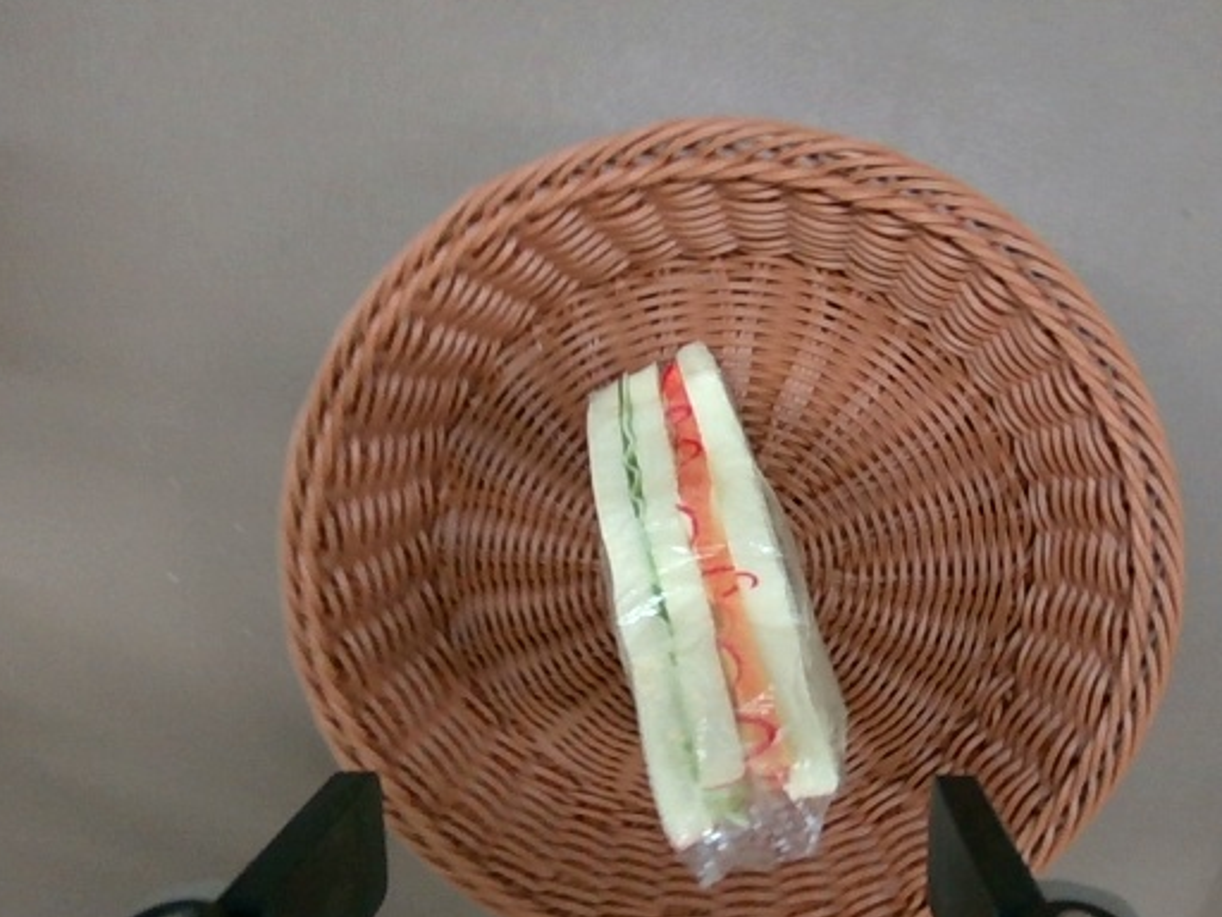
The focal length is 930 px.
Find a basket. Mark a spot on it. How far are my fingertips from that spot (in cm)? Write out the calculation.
Where the fingertips would meet: at (663, 789), depth ≈ 16.3 cm
Basket: at (965, 409), depth ≈ 32.5 cm
Forward = object depth − fingertip depth = 32.5 − 16.3 = 16.2 cm
Right of the fingertips ≈ 9.4 cm
Down from the fingertips ≈ -8.2 cm
Straight-line distance = √(forward² + right² + down²) = √(16.2² + 9.4² + (-8.2)²) = 20.4 cm
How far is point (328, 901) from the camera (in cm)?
12.7
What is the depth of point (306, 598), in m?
0.304
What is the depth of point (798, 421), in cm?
32.8
